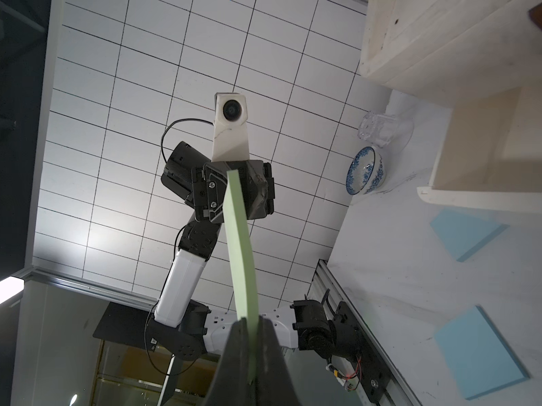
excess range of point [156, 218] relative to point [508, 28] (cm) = 57
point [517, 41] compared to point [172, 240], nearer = point [517, 41]
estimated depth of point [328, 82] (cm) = 70
